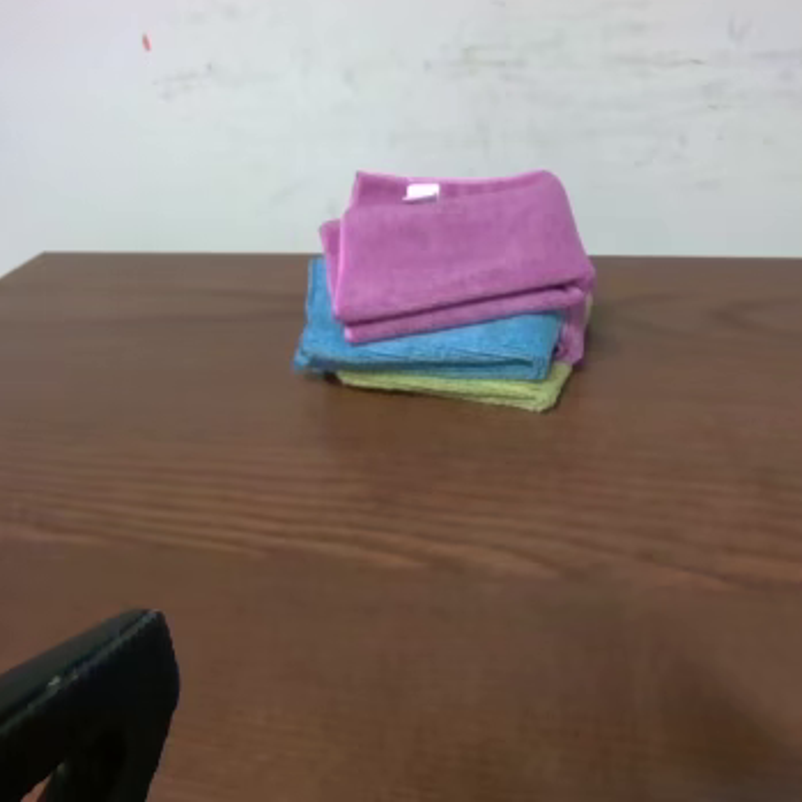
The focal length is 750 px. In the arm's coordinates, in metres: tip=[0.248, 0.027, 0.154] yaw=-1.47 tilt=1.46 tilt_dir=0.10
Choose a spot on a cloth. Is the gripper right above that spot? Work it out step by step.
Cloth: at (497, 350)
Spot straight below the gripper: below the picture
Gap right in the picture ≈ -0.012 m
Gap up in the picture ≈ 0.295 m
Picture right, in the arm's axes = (cos(yaw), sin(yaw)) = (cos(-1.47), sin(-1.47)) = (0.101, -0.995)
Picture up, in the arm's axes = (-sin(yaw), cos(yaw)) = (0.995, 0.101)
Move = gap right × picture right + gap up × picture up = -0.012 × (0.101, -0.995) + 0.295 × (0.995, 0.101) = (0.292, 0.042) m
Goal = tip + move = (0.248, 0.027) + (0.292, 0.042) = (0.540, 0.069) m
Length of the move = √(0.292² + 0.042²) = 0.295 m
Lined up (within 0.02 m)? 0.295 ≥ 0.02, so no
